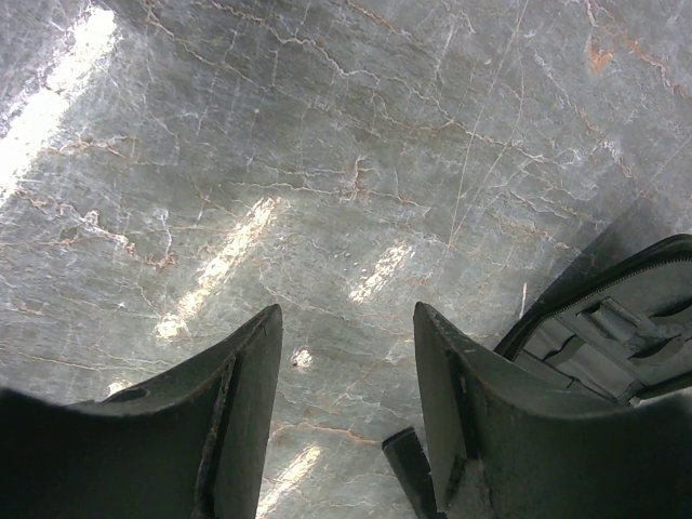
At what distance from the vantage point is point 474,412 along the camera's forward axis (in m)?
0.076

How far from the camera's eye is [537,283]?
28.1 centimetres

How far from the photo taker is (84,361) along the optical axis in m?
0.190

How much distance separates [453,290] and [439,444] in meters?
0.157

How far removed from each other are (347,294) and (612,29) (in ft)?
0.618

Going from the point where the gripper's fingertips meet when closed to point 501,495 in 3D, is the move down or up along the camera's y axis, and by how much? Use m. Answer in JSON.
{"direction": "down", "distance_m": 0.019}

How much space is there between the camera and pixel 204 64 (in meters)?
0.153

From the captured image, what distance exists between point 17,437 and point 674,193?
0.361 meters

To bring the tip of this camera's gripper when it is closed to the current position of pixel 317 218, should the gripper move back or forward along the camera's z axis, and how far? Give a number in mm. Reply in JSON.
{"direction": "forward", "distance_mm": 50}

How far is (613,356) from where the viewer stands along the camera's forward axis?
334 millimetres

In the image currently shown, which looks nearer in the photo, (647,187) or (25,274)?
(25,274)

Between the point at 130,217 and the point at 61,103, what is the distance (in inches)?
1.80

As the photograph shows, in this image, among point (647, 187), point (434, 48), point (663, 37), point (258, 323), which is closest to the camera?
point (258, 323)

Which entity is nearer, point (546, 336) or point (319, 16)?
point (319, 16)

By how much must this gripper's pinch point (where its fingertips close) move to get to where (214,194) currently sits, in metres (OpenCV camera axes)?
(-0.056, -0.046, 0.027)

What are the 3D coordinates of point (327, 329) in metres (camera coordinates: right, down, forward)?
(-0.014, 0.037, 0.233)

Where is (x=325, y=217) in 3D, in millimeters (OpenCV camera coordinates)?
(-12, -20, 201)

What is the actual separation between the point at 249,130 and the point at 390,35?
69 mm

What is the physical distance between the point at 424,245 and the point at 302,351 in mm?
89

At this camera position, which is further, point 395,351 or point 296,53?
point 395,351

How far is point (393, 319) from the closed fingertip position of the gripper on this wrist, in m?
0.103

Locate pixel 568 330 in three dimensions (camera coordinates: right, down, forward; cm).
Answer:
(15.2, 4.9, 29.6)

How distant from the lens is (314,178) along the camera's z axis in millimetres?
189

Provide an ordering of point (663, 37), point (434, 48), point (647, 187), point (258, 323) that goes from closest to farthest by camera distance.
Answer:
point (258, 323)
point (434, 48)
point (663, 37)
point (647, 187)

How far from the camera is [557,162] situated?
0.237 meters

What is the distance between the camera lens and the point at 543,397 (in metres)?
0.072

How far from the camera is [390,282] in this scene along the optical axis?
23.4cm
